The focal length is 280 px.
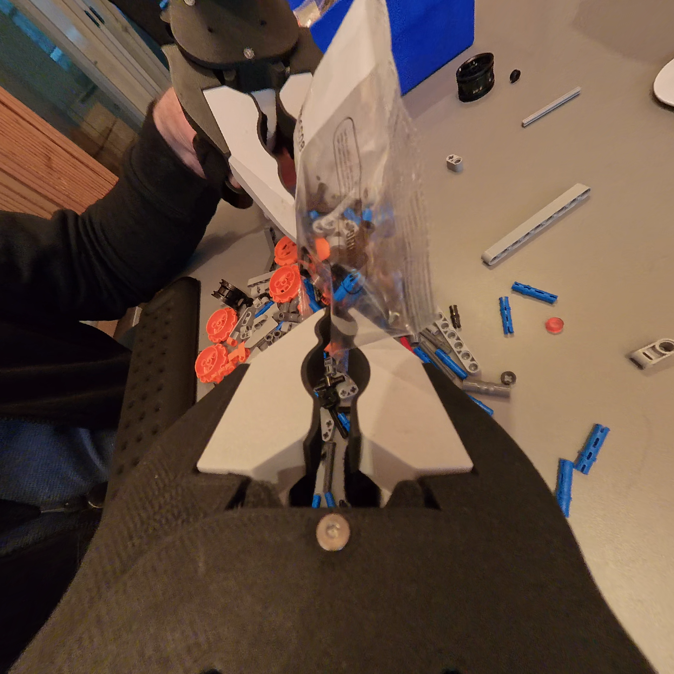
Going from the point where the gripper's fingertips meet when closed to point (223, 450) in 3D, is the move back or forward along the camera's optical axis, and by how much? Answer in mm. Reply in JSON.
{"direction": "back", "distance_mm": 86}

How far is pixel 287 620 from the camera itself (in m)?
0.040

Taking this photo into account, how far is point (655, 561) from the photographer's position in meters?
0.111

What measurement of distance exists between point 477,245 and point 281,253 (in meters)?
0.185

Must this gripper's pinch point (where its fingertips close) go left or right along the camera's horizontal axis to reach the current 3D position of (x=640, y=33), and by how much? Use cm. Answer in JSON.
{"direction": "right", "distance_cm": 22.0}

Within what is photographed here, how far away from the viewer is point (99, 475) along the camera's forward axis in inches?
11.30

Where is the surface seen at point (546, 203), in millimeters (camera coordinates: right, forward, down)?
(140, 190, -90)

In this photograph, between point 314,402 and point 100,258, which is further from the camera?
point 100,258

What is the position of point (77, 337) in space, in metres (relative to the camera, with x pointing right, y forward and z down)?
(-0.317, 0.345, 0.000)

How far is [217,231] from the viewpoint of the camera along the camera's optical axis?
0.407 meters

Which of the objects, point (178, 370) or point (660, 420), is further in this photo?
point (178, 370)

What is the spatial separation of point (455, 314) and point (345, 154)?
132mm

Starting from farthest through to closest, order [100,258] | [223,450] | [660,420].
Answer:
[100,258] > [660,420] > [223,450]

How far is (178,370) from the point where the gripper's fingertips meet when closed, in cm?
21.9

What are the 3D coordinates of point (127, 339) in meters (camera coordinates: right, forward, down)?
(-0.333, 0.450, 0.004)

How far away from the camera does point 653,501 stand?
4.62 inches

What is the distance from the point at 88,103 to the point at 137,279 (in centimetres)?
448.0

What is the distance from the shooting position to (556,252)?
17.4 centimetres

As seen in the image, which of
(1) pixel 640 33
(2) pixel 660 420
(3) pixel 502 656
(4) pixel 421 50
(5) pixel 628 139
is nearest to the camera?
(3) pixel 502 656

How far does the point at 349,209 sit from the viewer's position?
0.087 meters

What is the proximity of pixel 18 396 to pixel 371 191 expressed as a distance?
372 millimetres

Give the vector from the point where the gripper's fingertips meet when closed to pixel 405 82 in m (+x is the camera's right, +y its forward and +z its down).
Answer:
(0.074, 0.155, -0.262)

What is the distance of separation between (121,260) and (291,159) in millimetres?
261

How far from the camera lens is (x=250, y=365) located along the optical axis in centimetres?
9.4

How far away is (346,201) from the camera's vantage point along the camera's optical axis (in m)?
0.088

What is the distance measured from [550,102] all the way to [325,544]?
0.324 metres

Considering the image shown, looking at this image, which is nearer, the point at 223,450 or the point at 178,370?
the point at 223,450
